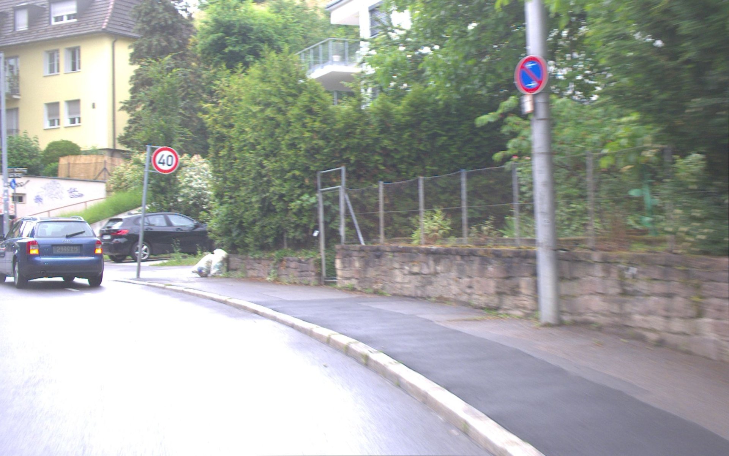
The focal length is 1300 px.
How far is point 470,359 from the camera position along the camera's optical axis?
11609mm

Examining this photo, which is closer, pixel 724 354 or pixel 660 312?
pixel 724 354

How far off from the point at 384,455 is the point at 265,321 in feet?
30.2

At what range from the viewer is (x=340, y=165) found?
2483cm

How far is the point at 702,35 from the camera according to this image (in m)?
8.92

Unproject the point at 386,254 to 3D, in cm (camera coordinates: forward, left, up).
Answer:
(2124, -40, -50)

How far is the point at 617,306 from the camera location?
509 inches

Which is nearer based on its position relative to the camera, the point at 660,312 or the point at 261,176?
the point at 660,312

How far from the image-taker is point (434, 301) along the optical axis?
62.9 ft

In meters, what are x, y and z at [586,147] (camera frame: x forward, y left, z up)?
(21.72, -3.75, 1.25)

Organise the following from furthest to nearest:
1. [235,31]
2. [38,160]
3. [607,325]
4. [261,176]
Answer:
[235,31]
[38,160]
[261,176]
[607,325]

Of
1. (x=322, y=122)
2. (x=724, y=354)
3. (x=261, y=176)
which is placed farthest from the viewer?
(x=261, y=176)

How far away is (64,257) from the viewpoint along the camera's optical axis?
25.3 metres

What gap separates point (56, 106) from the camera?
69354 millimetres

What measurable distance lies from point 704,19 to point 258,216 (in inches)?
749

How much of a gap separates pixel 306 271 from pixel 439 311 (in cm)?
868

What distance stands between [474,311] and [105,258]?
35.5 feet

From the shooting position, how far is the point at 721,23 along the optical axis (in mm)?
9390

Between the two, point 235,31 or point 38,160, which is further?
point 235,31

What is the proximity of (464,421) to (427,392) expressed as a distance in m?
1.23

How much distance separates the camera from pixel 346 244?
81.0ft

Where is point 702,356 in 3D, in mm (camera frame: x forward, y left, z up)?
(10990, -2878, -1114)

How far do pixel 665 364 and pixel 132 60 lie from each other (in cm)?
5963
